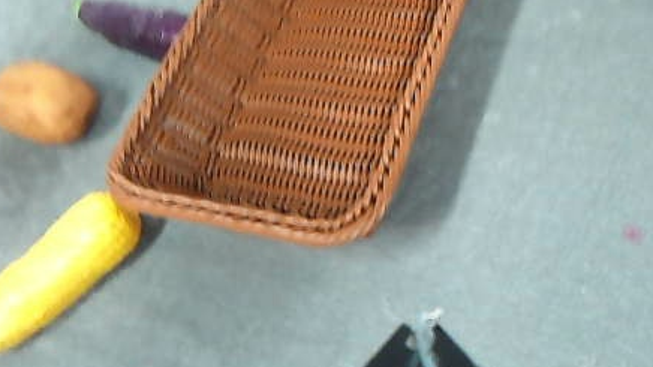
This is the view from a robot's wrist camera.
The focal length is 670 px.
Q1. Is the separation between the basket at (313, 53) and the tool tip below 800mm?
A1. Yes.

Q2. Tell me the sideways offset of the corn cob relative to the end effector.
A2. In the left-right direction, the corn cob is displaced from the claw by 240mm to the left.

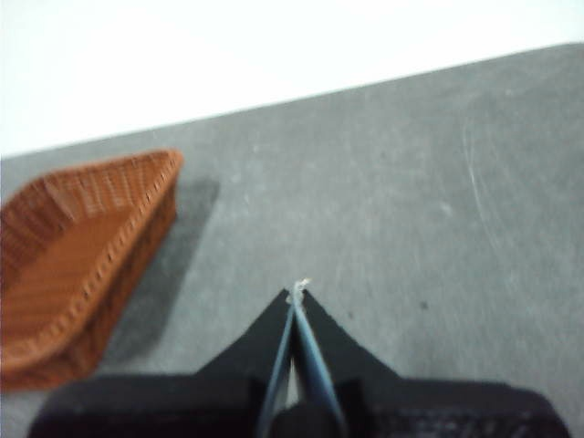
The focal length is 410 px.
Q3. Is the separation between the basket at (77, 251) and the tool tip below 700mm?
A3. Yes.

